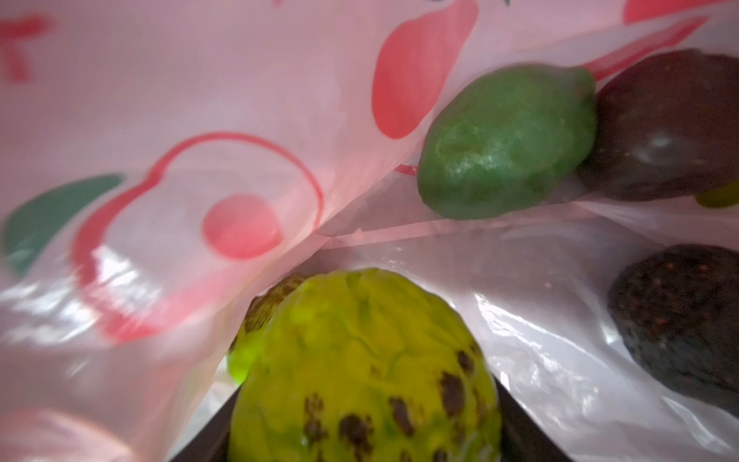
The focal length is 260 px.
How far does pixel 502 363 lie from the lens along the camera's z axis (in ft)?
0.522

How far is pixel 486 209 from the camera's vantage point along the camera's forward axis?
13.2 centimetres

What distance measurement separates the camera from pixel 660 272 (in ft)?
0.364

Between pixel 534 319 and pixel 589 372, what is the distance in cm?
3.5

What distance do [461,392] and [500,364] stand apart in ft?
0.407

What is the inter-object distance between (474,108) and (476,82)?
0.77 inches

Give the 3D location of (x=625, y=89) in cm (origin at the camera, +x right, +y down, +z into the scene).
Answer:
(11.1, -5.4, 11.0)

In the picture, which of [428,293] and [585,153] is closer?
[428,293]

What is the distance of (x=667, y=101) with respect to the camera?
3.89 inches

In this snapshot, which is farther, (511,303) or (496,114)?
(511,303)

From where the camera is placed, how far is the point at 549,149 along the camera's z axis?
0.110m

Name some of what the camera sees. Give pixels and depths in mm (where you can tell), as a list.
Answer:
- green fruit [508,139]: 112 mm
- smooth dark brown fruit [672,124]: 98 mm
- yellow-green fruit [360,368]
- rough dark fruit [679,320]

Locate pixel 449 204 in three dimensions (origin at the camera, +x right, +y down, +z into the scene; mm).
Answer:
(44, -10, 136)

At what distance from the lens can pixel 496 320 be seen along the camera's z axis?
0.161 metres

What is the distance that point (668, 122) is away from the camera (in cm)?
9.8

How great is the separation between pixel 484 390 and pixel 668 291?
4.11 inches

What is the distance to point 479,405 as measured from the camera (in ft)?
0.202

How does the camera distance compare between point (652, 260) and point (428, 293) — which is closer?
point (428, 293)
